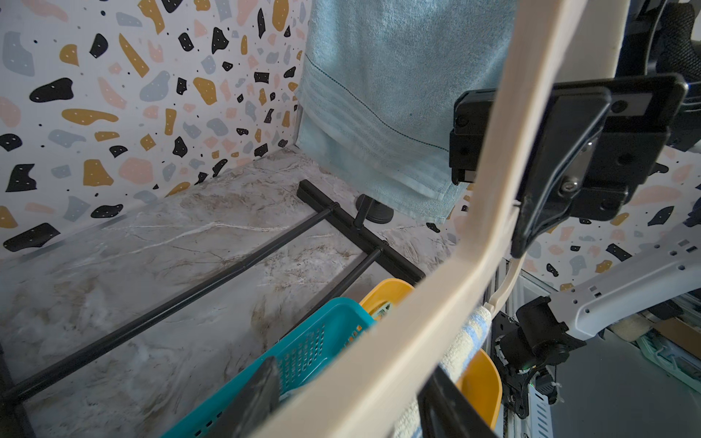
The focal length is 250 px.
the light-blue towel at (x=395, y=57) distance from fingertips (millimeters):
331
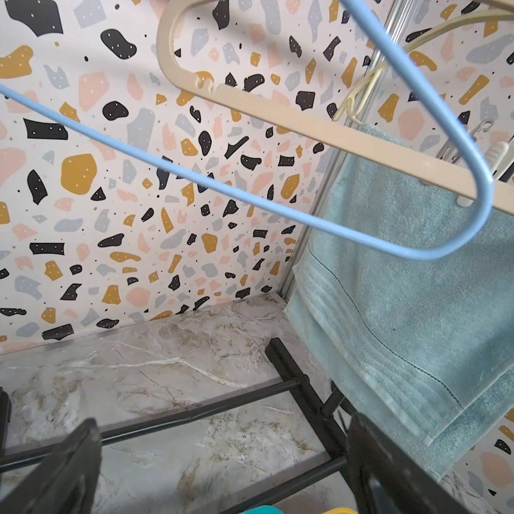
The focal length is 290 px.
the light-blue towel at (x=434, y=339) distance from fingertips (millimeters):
325
